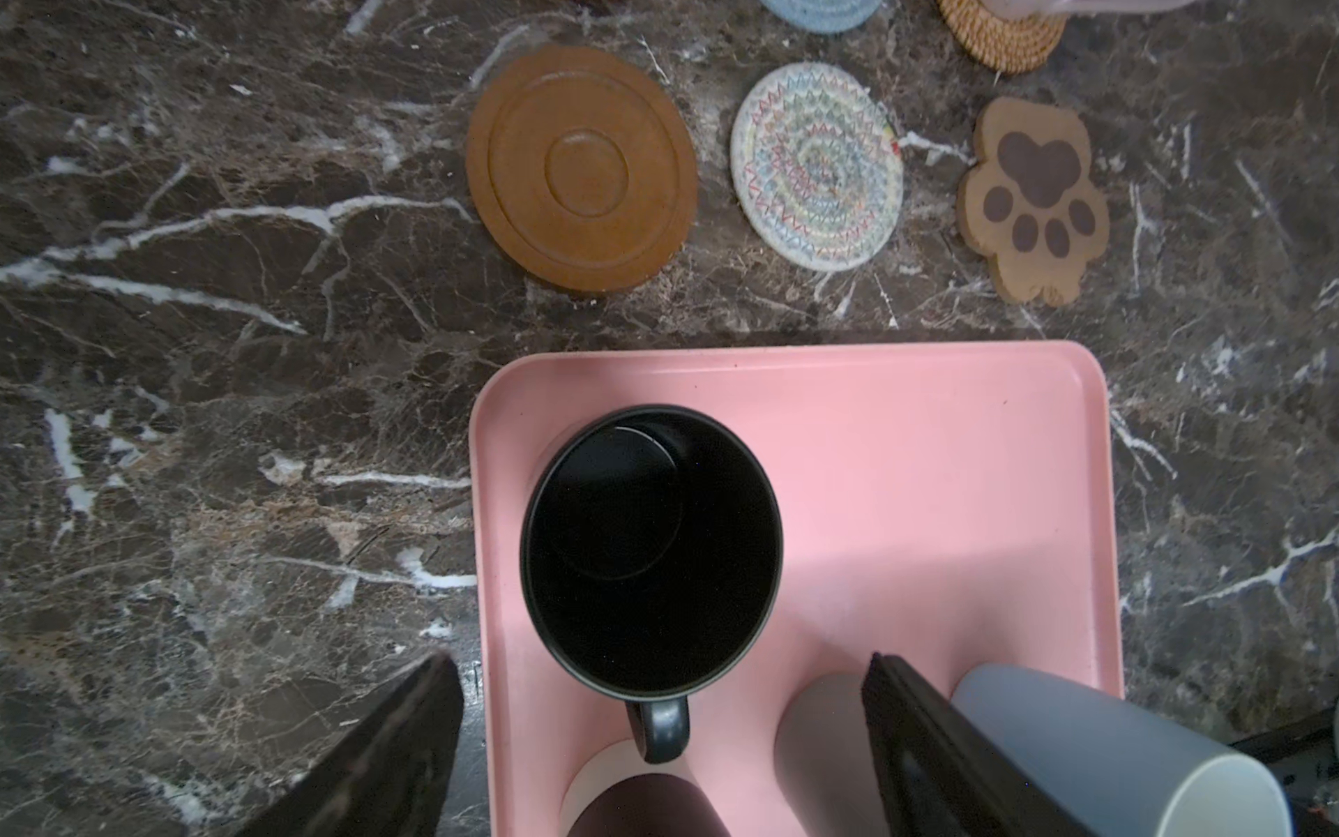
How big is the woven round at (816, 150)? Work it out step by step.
True span ≈ 10.9 cm
Edge pixels: (816, 62), (816, 271)
Span in pixels = 271 − 62 = 209 px
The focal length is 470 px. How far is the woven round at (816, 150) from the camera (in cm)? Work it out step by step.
Distance from the camera = focal length × true span / span in pixels = 470 × 10.9 / 209 = 24.5 cm
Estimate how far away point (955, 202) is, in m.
0.289
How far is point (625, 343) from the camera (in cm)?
23.7
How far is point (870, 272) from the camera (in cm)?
27.3
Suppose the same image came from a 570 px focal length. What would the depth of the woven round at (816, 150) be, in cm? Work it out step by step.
Distance from the camera = focal length × true span / span in pixels = 570 × 10.9 / 209 = 29.7 cm
